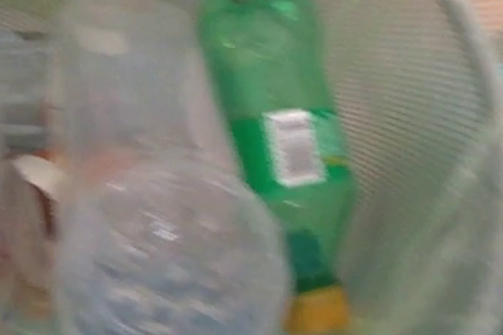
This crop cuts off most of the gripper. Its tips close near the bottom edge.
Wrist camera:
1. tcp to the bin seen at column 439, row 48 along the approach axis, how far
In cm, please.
16.3
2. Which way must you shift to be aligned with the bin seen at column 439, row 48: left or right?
right
